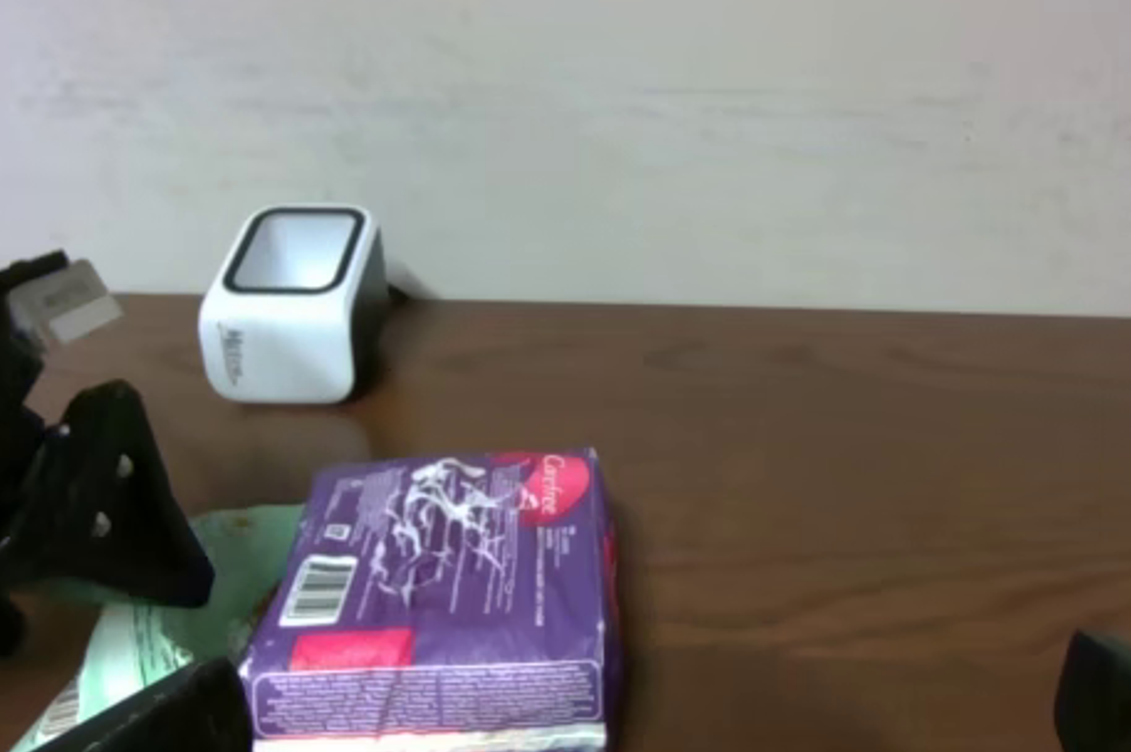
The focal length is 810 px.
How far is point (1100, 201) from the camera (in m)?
0.555
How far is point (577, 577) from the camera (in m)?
0.270
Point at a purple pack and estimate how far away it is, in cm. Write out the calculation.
Pixel: (431, 666)
Endpoints: (258, 627), (614, 609)
Apparent span = √((614 - 258)² + (627 - 609)²) = 356 px
True span ≈ 11.2 cm
Depth = focal length × true span / apparent span = 810 × 11.2 / 356 = 25.5 cm
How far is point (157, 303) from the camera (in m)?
0.596
